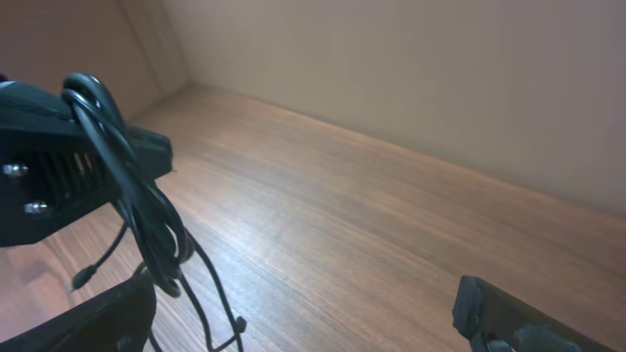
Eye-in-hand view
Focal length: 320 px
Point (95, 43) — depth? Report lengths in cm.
Approximately 79.8 cm
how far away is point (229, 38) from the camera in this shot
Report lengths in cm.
Approximately 82.3 cm
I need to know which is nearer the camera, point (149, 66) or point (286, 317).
Point (286, 317)
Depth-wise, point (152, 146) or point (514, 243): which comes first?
Point (152, 146)
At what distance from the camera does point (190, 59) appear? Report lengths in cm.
Approximately 99.0 cm
